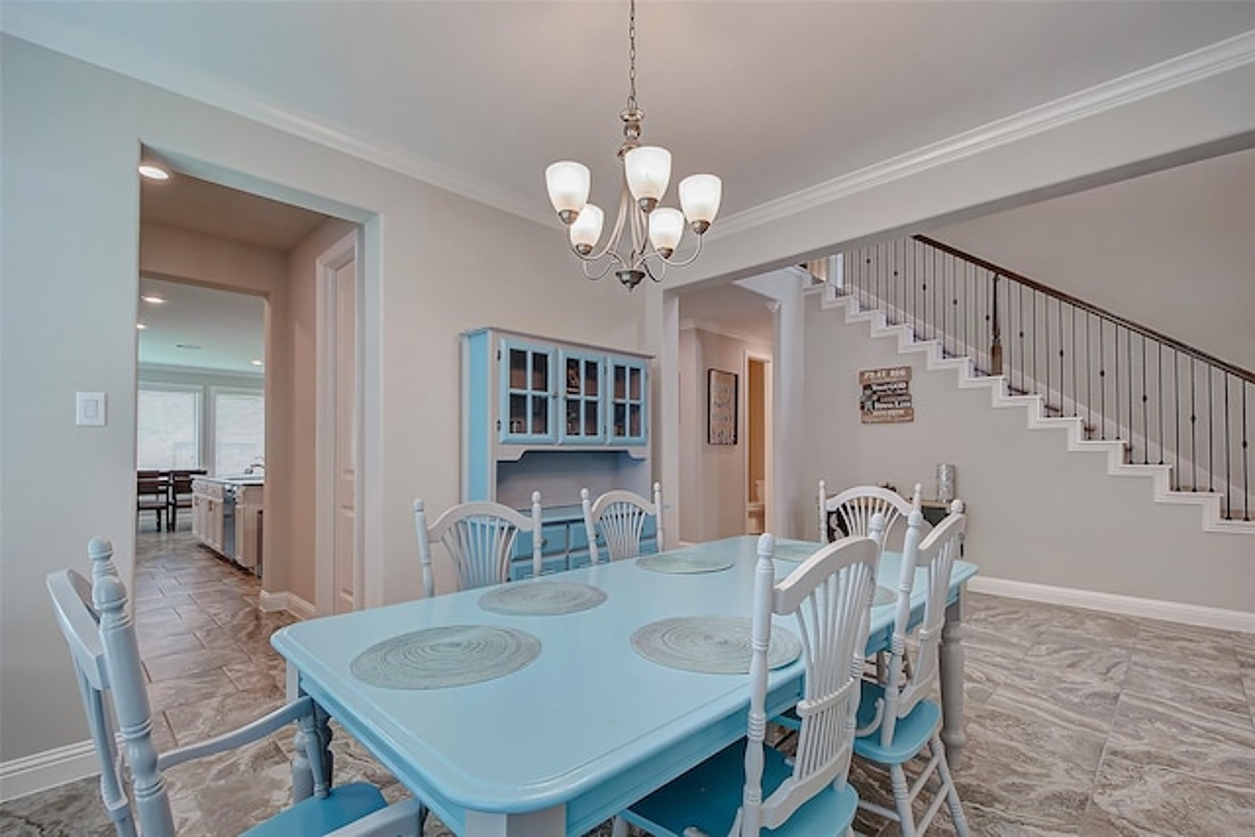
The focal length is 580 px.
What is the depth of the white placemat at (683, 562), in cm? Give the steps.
Opposite edges: (635, 562), (733, 563)
Actual size ≈ 37.7 cm
Size in the image = √((733 − 635)² + (563 − 562)²) = 98 px
Distance from the camera = focal length × actual size ÷ size in the image = 580 × 37.7 ÷ 98 = 223.1 cm
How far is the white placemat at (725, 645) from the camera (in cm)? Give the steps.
Opposite edges: (630, 644), (800, 644)
Actual size ≈ 38.8 cm
Size in the image = 800 − 630 = 170 px
Distance from the camera = focal length × actual size ÷ size in the image = 580 × 38.8 ÷ 170 = 132.4 cm
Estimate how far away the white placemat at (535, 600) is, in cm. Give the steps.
Opposite edges: (479, 600), (606, 596)
Actual size ≈ 37.6 cm
Size in the image = √((606 − 479)² + (600 − 596)²) = 127 px
Distance from the camera = focal length × actual size ÷ size in the image = 580 × 37.6 ÷ 127 = 171.7 cm
